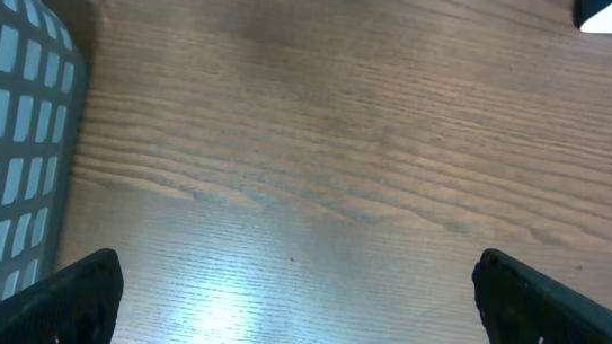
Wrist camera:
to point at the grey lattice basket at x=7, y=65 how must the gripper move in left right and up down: Left by 14.9 cm, then up by 2.5 cm.
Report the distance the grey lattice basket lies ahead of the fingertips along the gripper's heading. Around 11.5 cm.
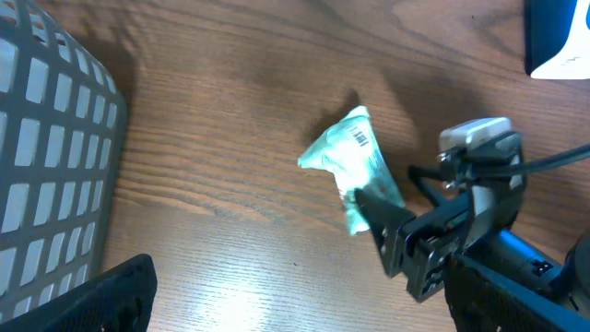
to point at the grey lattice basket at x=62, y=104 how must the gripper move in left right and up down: Left by 14.9 cm, then up by 2.5 cm.
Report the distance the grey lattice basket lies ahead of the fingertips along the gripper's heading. Around 11.5 cm.
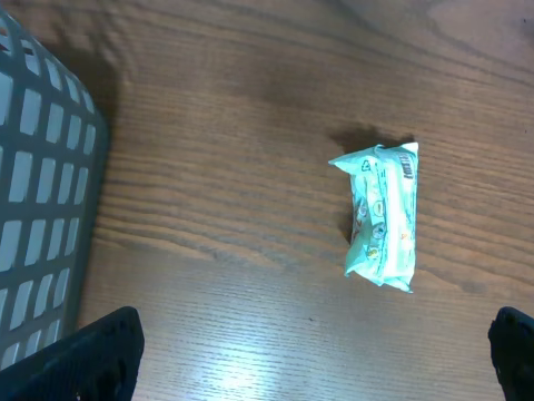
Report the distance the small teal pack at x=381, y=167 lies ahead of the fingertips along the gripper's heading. Around 19.3 cm.
